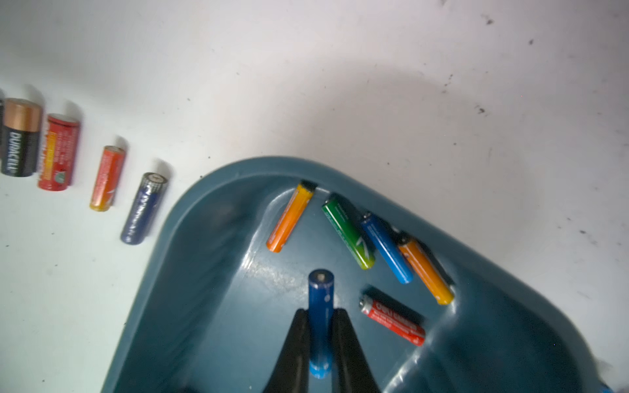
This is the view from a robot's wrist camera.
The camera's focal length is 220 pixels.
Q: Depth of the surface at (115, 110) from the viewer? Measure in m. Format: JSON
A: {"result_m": 0.135}
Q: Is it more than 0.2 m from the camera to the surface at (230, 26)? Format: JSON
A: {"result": false}
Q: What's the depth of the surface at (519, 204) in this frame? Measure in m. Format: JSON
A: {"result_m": 0.121}
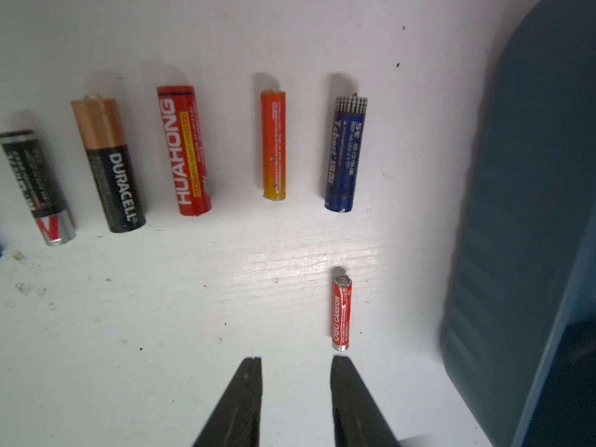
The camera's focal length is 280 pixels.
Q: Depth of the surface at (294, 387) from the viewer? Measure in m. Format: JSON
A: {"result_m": 0.180}
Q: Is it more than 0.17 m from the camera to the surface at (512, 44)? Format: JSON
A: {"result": false}
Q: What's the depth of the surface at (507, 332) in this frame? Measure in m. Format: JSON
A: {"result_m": 0.124}
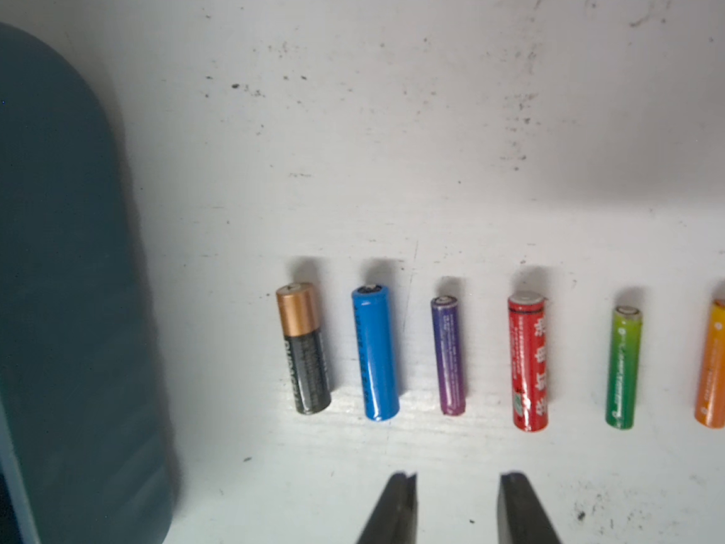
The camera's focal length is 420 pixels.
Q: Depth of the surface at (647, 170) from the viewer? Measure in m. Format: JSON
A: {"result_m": 0.126}
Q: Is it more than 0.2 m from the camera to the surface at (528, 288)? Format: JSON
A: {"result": false}
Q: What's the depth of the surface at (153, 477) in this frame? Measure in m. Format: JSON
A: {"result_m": 0.208}
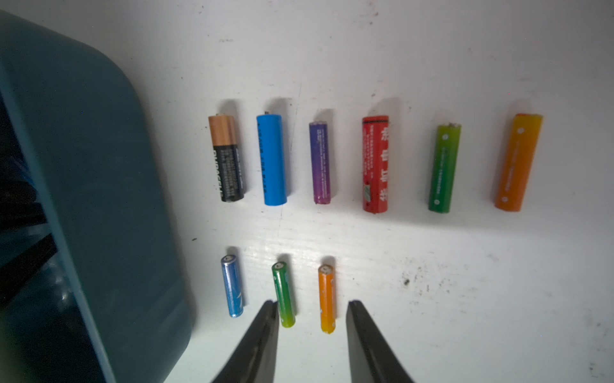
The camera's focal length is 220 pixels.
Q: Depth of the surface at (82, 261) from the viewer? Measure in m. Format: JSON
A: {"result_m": 0.096}
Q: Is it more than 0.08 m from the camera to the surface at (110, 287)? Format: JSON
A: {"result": true}
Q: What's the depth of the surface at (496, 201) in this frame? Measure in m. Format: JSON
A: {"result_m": 0.112}
